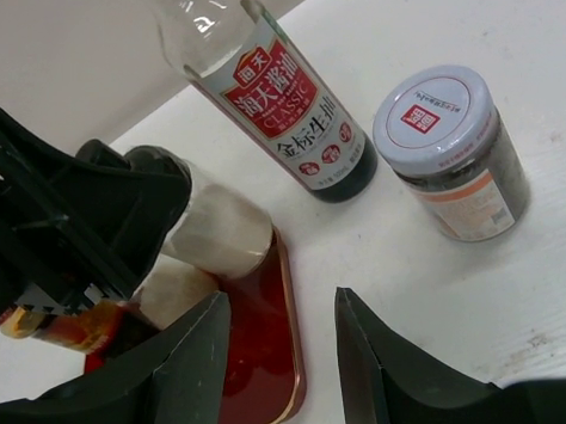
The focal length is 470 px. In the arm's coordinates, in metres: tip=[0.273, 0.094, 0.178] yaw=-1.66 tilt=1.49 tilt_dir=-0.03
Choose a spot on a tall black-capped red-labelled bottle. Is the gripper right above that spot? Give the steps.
Tall black-capped red-labelled bottle: at (219, 35)
Going straight down, the gripper lands at: (461, 409)
Gap right in the picture ≈ -0.038 m
Gap up in the picture ≈ 0.170 m
Picture right, in the arm's axes = (cos(yaw), sin(yaw)) = (cos(-1.66), sin(-1.66)) = (-0.089, -0.996)
Picture up, in the arm's axes = (-sin(yaw), cos(yaw)) = (0.996, -0.089)
Move = gap right * picture right + gap up * picture up = -0.038 * (-0.089, -0.996) + 0.170 * (0.996, -0.089) = (0.173, 0.023) m
New position = tip + move = (0.273, 0.094) + (0.173, 0.023) = (0.446, 0.117) m
Distance to move = sqrt(0.173^2 + 0.023^2) = 0.175 m
Lined up (within 0.02 m)? 0.175 >= 0.02, so no
